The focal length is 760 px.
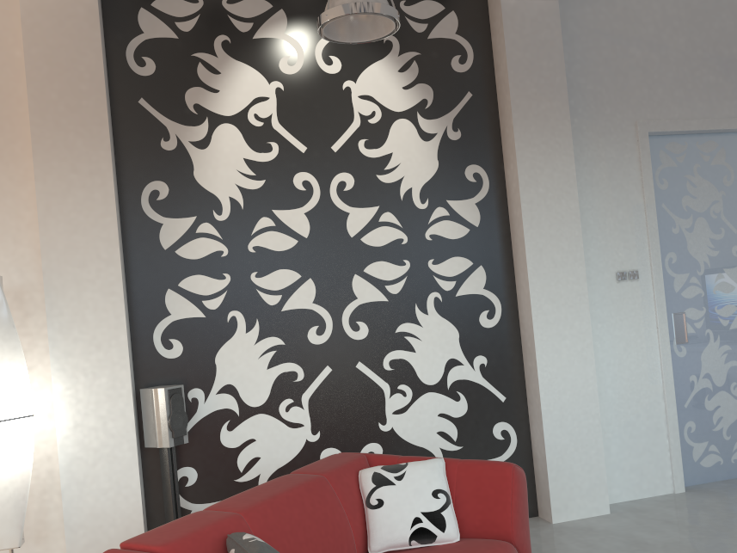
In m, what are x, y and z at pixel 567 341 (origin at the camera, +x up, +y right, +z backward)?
(-0.41, 1.26, -4.77)

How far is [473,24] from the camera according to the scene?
16.4 ft

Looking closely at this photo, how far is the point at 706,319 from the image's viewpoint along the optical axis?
5333 millimetres

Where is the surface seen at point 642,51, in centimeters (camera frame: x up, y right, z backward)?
(156, 190, -527)

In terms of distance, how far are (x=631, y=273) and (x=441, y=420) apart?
1649 millimetres

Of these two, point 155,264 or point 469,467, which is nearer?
point 469,467

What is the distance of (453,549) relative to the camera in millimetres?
3141

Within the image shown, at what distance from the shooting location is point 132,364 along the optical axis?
434cm

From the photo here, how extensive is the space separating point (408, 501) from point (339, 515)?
310 mm

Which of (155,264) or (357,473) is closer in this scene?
(357,473)

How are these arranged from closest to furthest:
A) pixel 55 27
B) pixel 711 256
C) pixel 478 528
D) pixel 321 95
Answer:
1. pixel 478 528
2. pixel 55 27
3. pixel 321 95
4. pixel 711 256

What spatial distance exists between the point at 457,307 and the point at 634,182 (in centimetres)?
154

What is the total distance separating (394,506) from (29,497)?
2.20m

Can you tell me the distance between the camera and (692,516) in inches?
178

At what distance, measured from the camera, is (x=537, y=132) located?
4827 millimetres

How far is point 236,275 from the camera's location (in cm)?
456

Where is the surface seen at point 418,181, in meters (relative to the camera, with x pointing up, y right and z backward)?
(0.60, 0.32, -4.85)

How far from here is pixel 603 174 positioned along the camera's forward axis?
513cm

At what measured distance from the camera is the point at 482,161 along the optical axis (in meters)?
4.95

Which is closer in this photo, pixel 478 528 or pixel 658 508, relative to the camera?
pixel 478 528

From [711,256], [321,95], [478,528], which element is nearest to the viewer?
[478,528]

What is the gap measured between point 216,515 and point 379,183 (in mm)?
2578

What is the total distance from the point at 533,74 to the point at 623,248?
1313mm
